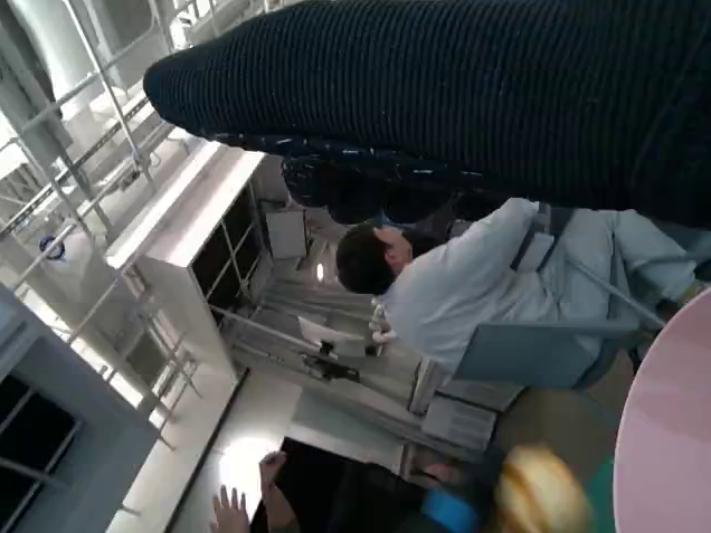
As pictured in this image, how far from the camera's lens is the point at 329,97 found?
67 millimetres

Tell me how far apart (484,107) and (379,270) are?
1.111 m

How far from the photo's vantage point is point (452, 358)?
4.022 ft

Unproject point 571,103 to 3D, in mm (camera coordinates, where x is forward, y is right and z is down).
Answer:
(56, 27, -20)

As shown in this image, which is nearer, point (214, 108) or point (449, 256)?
point (214, 108)

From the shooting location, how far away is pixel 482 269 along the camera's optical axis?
1078 millimetres

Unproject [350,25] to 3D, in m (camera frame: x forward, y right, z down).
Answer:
(0.064, -0.001, -0.035)

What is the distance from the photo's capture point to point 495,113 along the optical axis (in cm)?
6.0

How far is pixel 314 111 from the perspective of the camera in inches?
2.70

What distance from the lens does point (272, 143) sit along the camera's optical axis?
0.252 feet

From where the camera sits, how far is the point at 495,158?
63 millimetres

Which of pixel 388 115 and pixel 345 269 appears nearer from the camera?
pixel 388 115

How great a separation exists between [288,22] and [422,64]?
23 millimetres

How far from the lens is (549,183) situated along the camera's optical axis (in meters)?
0.062

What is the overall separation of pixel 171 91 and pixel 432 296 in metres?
1.087

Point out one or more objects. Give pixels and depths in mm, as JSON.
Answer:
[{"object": "seated person", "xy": [467, 289], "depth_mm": 1108}]

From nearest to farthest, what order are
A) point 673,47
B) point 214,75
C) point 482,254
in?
1. point 673,47
2. point 214,75
3. point 482,254
